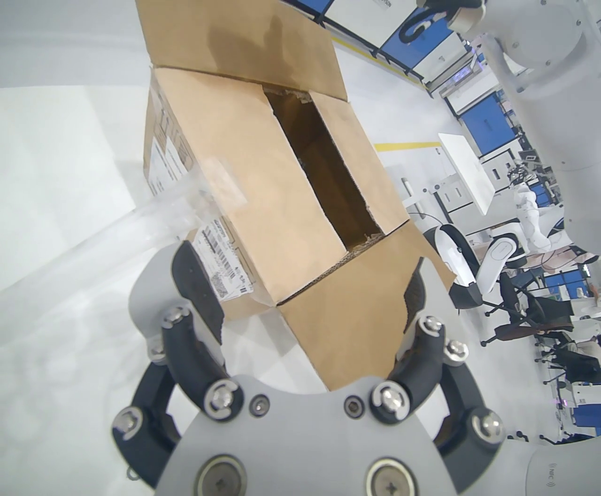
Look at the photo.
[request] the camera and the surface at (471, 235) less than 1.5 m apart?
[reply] No.
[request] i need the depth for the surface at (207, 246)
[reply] The surface at (207, 246) sits about 0.2 m away.
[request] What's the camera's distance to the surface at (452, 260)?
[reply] 1.7 m.
